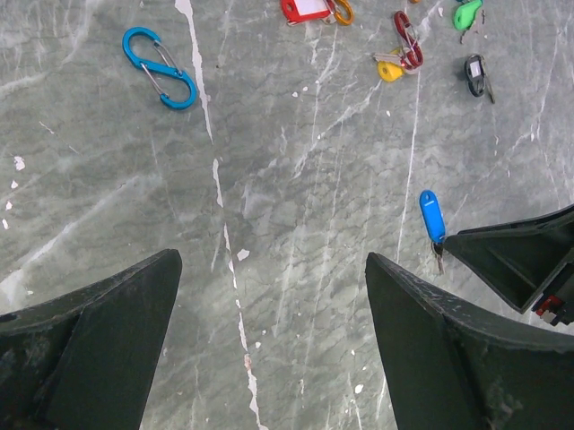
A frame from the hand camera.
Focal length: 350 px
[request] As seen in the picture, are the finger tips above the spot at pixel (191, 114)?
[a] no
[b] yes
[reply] a
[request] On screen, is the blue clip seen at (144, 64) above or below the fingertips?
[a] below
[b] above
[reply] b
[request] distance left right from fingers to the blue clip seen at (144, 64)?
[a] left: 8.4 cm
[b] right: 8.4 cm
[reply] a
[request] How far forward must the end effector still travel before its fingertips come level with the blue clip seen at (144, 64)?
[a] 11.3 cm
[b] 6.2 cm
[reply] a
